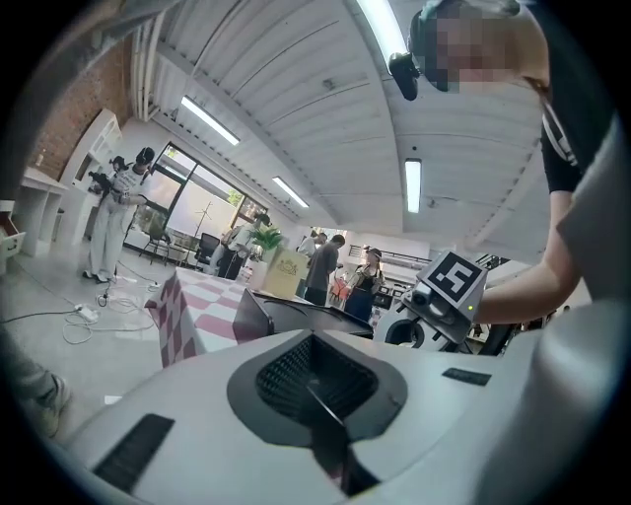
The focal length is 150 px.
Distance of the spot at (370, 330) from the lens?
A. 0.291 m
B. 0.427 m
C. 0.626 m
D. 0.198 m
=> A
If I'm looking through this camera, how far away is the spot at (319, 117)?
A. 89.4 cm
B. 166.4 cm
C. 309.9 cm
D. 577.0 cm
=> B
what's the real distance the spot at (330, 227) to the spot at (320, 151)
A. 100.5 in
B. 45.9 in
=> A
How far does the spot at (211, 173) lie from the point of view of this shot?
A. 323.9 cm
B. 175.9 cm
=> A
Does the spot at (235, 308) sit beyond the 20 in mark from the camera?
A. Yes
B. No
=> B
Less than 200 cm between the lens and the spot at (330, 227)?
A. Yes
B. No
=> B
